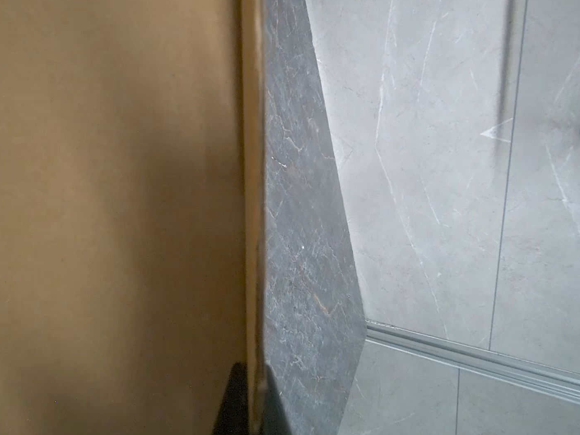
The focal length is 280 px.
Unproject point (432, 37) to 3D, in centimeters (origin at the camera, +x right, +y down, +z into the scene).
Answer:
(17.4, -21.1, 37.5)

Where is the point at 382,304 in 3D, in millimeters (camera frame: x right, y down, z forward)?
(207, 189, 674)

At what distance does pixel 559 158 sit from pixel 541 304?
24.5 cm

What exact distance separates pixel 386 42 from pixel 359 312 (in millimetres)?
476

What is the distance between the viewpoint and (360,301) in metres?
0.621

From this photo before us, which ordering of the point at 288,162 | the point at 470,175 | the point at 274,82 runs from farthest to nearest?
the point at 470,175 → the point at 288,162 → the point at 274,82

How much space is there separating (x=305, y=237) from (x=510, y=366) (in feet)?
1.684

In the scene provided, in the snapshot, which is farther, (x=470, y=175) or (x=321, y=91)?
(x=470, y=175)

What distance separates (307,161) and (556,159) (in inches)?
12.25

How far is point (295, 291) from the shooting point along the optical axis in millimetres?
372

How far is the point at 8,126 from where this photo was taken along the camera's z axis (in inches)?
2.69

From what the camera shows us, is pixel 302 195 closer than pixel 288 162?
No

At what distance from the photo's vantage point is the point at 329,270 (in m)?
0.469

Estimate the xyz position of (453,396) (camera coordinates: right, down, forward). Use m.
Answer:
(0.318, 0.333, 0.595)

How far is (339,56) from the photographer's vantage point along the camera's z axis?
1.387 feet

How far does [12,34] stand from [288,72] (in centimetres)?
30.4

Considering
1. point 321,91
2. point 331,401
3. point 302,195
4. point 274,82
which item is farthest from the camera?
point 331,401

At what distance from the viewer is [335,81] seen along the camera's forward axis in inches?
17.41

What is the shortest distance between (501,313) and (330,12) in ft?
1.837

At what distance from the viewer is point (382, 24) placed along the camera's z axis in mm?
385

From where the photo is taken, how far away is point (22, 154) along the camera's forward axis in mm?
71

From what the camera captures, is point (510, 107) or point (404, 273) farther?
point (404, 273)

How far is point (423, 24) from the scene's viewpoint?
371 millimetres
